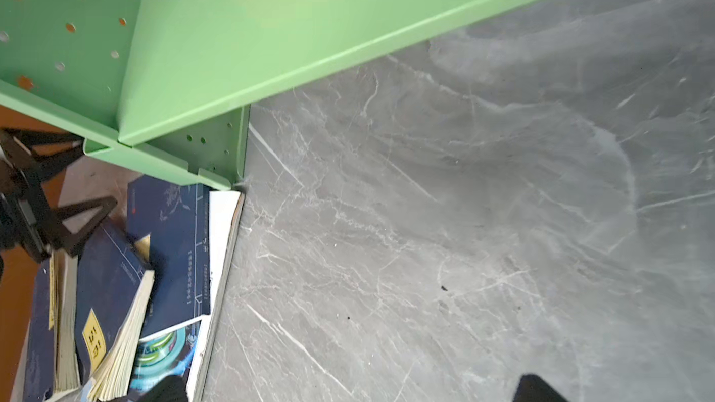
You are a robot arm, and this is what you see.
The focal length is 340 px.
Which side of the yellow label at (92, 328) is its near side to the gripper, left or right, as the camera sees it?
right

For a narrow frame that holds only half the photo, right or left, which half should go in so the navy book at (166, 208) is excluded?
right

In a list sorted by decreasing x-coordinate, would an object exactly at the image centre come after or before the navy book at (166, 208)?
before

If the photo were a map with north at the top, would the navy book at (166, 208) be south of the yellow label at (92, 328)?
no

